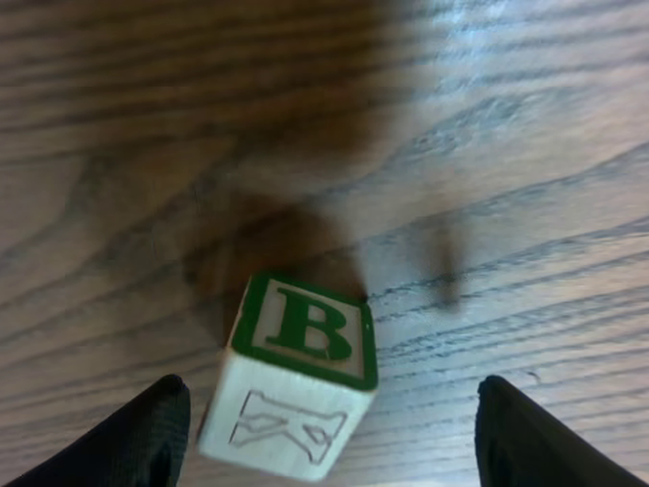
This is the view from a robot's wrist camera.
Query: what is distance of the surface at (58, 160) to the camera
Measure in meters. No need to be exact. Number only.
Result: 0.09
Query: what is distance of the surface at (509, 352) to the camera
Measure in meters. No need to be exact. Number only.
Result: 0.11
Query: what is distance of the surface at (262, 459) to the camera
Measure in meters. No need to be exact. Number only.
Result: 0.09
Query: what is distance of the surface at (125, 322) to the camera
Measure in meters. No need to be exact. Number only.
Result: 0.11
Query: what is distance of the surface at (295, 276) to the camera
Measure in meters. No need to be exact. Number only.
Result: 0.11
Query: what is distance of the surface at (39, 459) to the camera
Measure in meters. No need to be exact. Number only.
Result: 0.15
